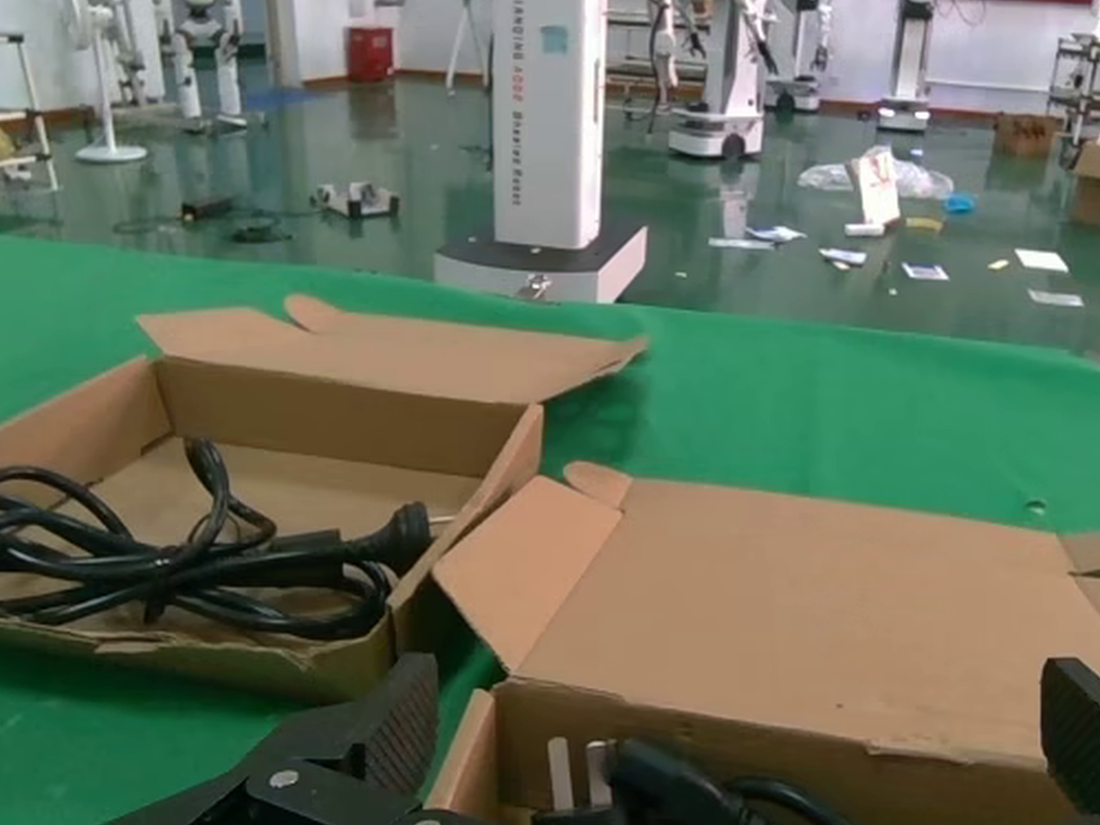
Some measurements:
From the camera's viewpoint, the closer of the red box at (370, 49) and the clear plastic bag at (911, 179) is the clear plastic bag.
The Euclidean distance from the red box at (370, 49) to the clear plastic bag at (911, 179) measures 454 centimetres.
